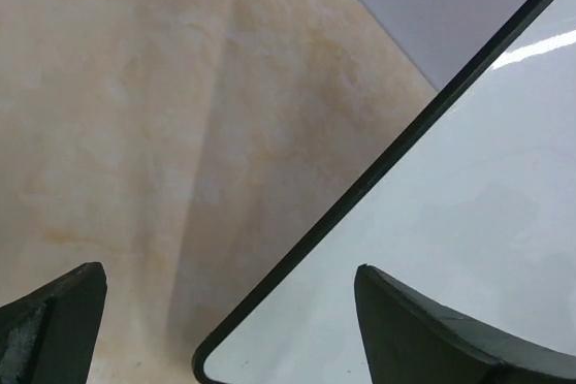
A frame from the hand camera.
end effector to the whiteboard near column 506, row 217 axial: 7 centimetres
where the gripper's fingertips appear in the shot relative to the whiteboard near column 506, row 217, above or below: Below
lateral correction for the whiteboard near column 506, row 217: Right
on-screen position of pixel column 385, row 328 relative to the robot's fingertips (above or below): Below
